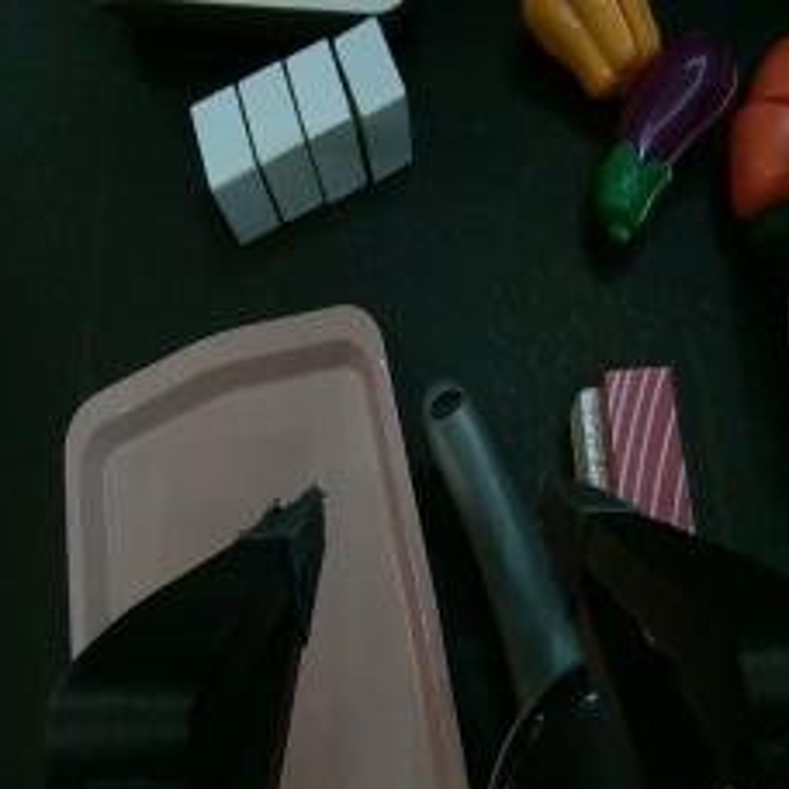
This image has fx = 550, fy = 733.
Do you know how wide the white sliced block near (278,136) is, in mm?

Just about 21 millimeters.

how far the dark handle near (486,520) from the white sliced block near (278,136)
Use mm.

Somewhere around 153 millimeters.

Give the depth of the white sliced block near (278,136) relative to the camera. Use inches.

About 9.3 inches from the camera.

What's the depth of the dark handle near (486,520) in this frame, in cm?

The depth is 19.7 centimeters.

